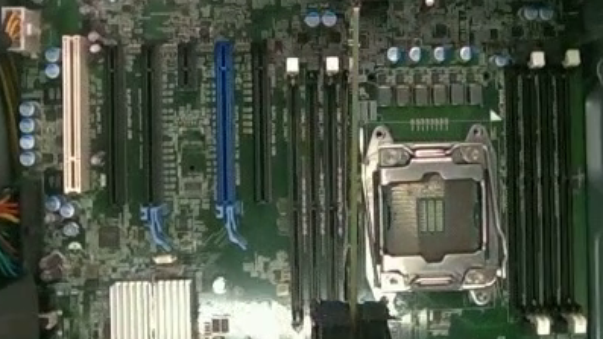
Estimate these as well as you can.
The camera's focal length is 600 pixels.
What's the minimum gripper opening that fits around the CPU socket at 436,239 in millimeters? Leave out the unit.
74
